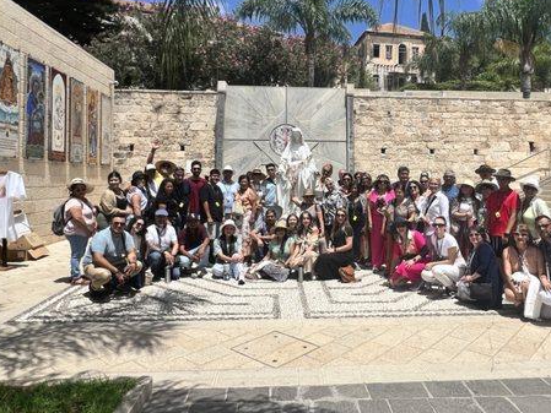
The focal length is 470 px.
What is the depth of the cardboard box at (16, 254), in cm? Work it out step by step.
Endpoints: (8, 255), (27, 255)
Physical size ≈ 34.3 cm
Size in the image = 27 - 8 = 19 px
Depth = focal length · physical size / size in the image = 470 · 34.3 / 19 = 848.5 cm
